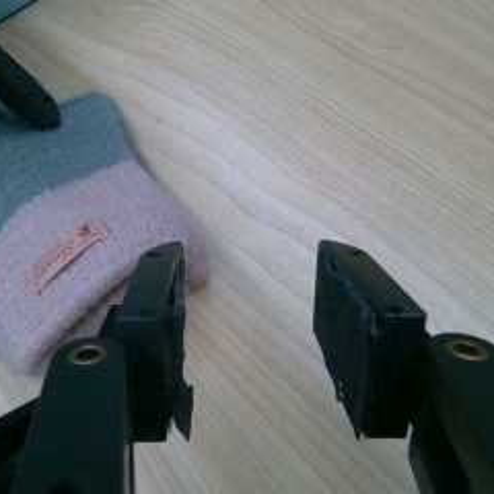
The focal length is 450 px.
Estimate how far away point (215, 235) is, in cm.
19.5
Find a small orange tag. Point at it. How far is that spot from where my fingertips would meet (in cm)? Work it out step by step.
Where the fingertips would meet: at (248, 272), depth ≈ 11.2 cm
Small orange tag: at (91, 231), depth ≈ 18.0 cm
Forward = object depth - fingertip depth = 18.0 - 11.2 = 6.8 cm
Right of the fingertips ≈ -5.8 cm
Down from the fingertips ≈ -1.3 cm
Straight-line distance = sqrt(forward^2 + right^2 + down^2) = sqrt(6.8^2 + (-5.8)^2 + (-1.3)^2) = 9.0 cm
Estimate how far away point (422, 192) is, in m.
0.196
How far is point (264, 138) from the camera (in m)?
0.216
